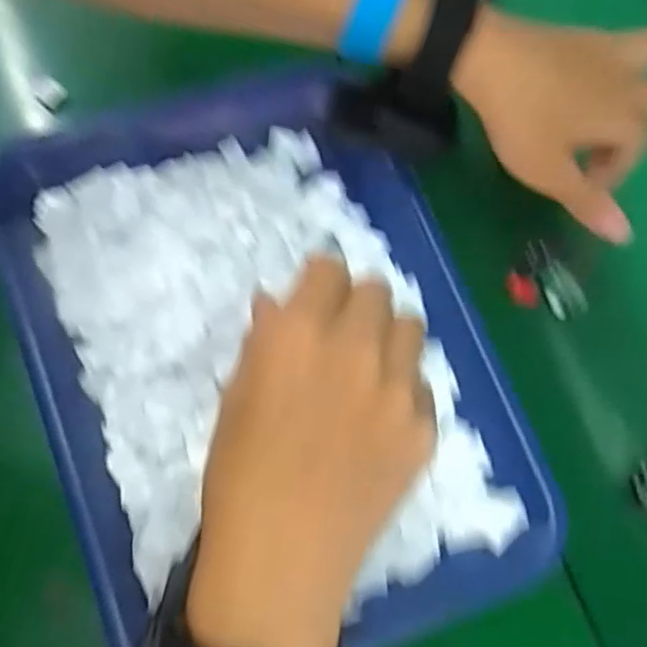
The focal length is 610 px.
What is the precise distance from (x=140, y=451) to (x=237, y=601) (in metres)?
0.159

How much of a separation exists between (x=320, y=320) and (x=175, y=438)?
0.161 metres

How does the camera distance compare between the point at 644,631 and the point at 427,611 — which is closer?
the point at 427,611

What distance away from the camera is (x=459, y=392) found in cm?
37.2

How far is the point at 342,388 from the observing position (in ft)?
0.668

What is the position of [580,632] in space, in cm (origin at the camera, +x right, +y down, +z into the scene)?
(17.6, 21.2, 41.0)

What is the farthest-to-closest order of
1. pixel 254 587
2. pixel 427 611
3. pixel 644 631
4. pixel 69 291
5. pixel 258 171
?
pixel 644 631
pixel 258 171
pixel 69 291
pixel 427 611
pixel 254 587

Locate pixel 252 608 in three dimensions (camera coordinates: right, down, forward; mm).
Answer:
(-23, 92, 187)

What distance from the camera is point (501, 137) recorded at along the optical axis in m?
0.336

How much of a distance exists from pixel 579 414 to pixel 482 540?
412 millimetres

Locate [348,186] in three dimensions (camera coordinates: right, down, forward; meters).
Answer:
(0.015, -0.088, 0.411)

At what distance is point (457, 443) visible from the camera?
1.216ft

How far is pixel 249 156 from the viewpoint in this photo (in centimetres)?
41.6

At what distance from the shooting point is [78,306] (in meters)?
0.353

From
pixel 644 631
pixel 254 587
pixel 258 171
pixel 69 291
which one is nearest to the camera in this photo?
pixel 254 587

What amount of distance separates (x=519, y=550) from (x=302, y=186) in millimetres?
259

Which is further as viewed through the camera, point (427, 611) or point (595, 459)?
point (595, 459)

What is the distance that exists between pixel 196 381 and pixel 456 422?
0.521 ft

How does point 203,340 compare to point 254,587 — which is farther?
point 203,340

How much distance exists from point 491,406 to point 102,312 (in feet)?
0.772

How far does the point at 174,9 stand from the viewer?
0.331 meters

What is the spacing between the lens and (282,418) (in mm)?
199

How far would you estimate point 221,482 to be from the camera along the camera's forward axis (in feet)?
0.646
